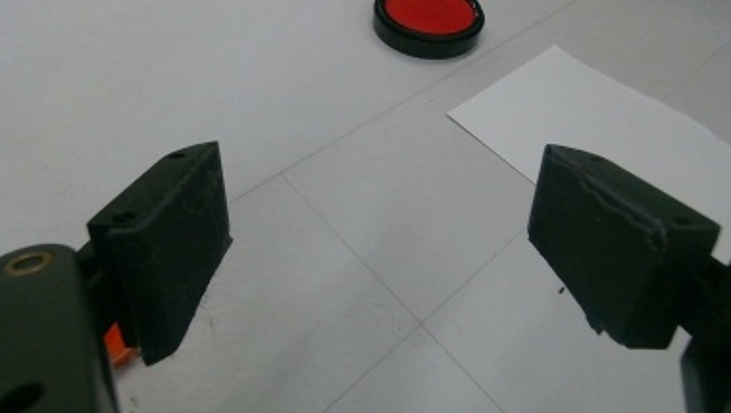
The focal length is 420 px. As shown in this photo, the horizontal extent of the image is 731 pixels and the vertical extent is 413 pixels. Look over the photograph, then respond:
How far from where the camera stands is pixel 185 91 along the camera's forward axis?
21.7cm

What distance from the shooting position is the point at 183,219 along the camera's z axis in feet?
0.270

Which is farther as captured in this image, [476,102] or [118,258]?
[476,102]

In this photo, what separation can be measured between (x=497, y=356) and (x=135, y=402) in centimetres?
12.6

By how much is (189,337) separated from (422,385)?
84 mm

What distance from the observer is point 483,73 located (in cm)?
24.6

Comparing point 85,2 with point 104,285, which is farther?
point 85,2

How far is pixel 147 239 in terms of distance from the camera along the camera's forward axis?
0.069 meters

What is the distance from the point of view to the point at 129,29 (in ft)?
0.790

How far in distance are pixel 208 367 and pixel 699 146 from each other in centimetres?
26.3

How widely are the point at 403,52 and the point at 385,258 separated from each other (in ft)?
0.453

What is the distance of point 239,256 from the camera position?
16.7 centimetres

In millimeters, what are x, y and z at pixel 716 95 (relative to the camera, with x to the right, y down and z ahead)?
(209, -66, 254)

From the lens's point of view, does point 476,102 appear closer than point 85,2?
Yes

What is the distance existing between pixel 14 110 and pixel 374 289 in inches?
7.73

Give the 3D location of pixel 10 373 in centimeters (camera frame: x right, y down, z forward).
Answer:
(-4.2, 2.0, 4.7)

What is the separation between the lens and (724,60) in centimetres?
27.5

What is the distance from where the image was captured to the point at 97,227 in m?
0.069

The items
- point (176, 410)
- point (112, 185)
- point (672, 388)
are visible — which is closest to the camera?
point (176, 410)

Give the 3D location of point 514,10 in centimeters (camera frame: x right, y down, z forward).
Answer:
(10.2, -13.4, 28.7)

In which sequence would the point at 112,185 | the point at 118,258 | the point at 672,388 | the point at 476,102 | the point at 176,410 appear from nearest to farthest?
1. the point at 118,258
2. the point at 176,410
3. the point at 672,388
4. the point at 112,185
5. the point at 476,102

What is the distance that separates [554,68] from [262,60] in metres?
0.174

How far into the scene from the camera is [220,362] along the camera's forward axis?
14.3 centimetres
